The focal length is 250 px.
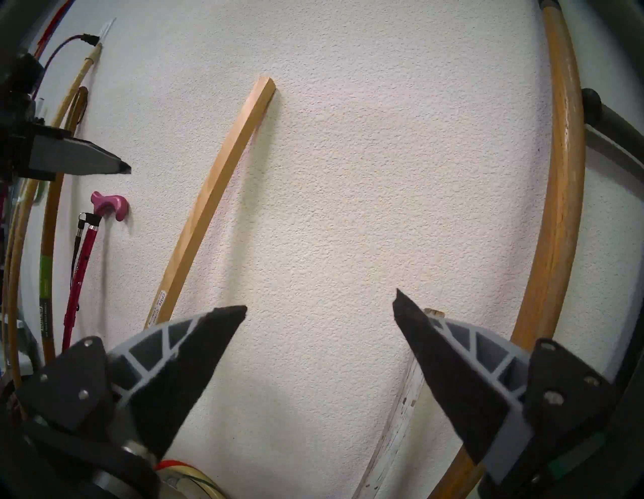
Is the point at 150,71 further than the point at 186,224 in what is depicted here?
Yes

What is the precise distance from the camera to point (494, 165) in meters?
0.247

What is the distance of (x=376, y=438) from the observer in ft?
0.933

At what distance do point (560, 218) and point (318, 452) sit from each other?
397 mm

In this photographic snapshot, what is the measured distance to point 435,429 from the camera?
10.38 inches

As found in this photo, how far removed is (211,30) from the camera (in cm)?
35.1

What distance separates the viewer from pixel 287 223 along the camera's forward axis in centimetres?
31.4

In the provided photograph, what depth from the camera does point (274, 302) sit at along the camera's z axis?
0.320 m

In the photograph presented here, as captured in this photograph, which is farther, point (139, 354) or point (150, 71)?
point (150, 71)

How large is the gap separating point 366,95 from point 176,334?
12.45 inches

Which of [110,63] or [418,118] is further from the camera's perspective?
[110,63]

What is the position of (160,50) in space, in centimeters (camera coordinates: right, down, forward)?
(-30.4, -37.4, 38.5)

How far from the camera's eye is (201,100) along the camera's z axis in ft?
1.158

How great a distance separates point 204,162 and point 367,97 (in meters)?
0.244

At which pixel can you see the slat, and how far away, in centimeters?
[397, 419], 22.8 centimeters

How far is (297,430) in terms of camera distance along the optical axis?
313 millimetres

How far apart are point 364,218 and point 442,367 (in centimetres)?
22.4

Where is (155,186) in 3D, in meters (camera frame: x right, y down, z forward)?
(-0.269, -0.097, 0.378)
